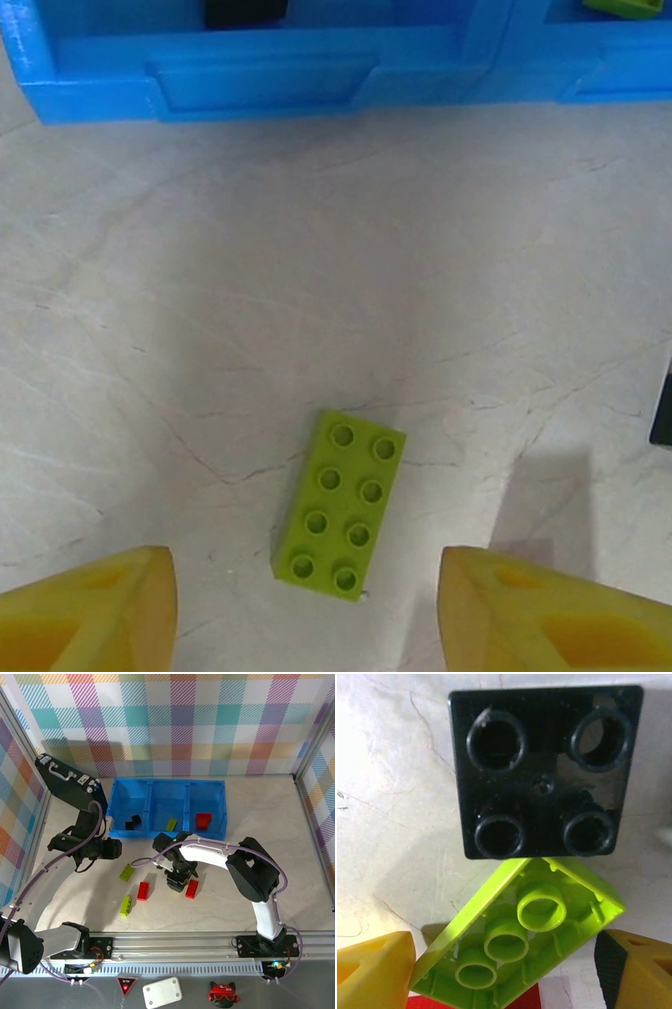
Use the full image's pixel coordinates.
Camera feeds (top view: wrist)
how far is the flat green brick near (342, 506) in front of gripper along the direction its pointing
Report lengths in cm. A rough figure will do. 11 centimeters.
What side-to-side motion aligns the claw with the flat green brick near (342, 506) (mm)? 14 millimeters right.
